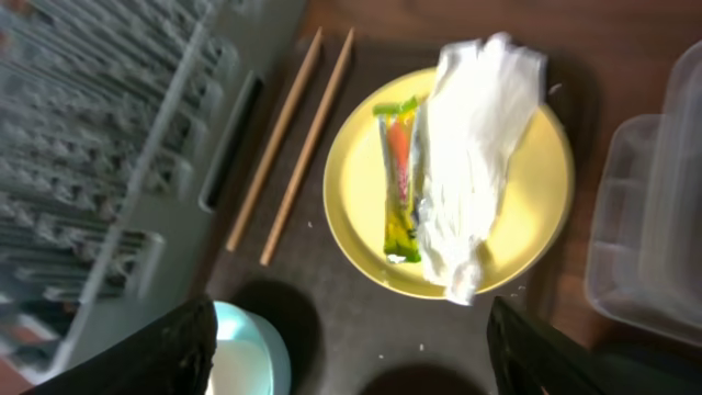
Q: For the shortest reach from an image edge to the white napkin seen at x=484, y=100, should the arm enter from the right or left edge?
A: right
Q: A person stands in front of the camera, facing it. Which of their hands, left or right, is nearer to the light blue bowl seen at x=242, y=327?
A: right
